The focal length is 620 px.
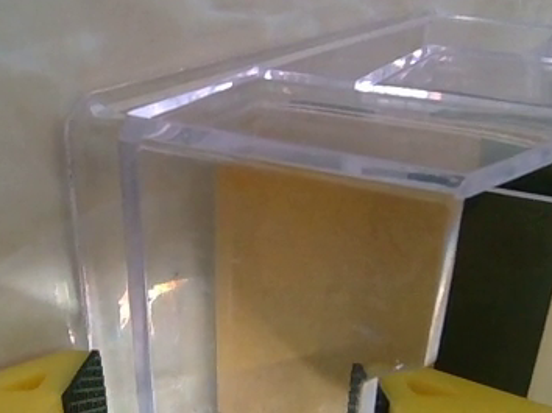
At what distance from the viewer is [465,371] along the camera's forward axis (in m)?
0.093

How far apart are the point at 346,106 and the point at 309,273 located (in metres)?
0.026

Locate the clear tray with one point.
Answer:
(248, 100)

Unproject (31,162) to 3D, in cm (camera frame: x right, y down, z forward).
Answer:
(-3.1, -0.6, 7.6)

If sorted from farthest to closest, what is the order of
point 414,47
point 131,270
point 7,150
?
point 414,47 > point 131,270 > point 7,150

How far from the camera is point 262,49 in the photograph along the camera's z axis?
0.102m

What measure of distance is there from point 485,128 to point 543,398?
4.0 centimetres

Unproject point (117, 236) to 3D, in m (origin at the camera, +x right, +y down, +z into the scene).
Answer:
(-0.024, 0.004, 0.092)

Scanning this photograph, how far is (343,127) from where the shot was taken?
0.292 feet

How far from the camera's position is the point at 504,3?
170 millimetres

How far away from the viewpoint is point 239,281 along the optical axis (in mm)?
102

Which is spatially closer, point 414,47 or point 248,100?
point 248,100

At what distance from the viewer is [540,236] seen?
83mm

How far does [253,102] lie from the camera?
0.097m

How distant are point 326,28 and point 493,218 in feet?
0.162

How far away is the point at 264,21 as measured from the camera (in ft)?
0.328

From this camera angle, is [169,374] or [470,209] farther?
[169,374]
